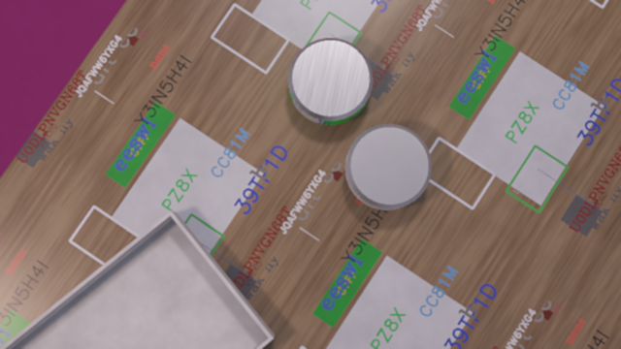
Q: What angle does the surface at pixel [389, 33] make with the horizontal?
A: 0°
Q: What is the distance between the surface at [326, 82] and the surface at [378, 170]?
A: 102 mm
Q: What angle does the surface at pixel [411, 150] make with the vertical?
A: 90°
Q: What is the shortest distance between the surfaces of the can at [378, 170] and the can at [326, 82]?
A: 20 mm
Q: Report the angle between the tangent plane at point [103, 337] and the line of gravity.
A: 90°
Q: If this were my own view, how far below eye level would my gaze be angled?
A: 84°
